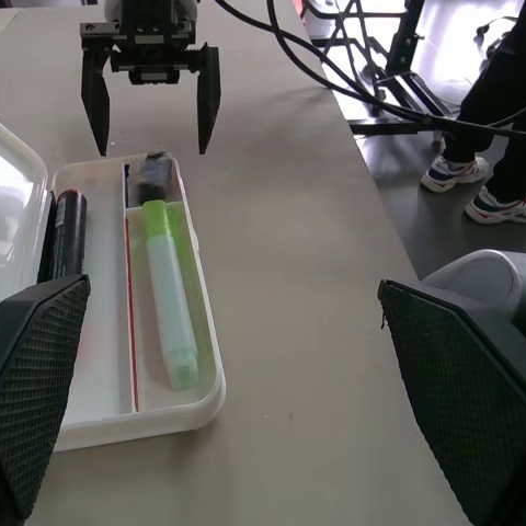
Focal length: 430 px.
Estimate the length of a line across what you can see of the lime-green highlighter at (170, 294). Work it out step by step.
Real size ≈ 1.7 cm
Edges: (154, 297), (184, 292)
Size in the image = √((184 - 154)² + (297 - 292)²) = 30 px
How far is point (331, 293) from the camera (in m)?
0.236
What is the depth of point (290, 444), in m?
0.178
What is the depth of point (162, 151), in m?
0.337
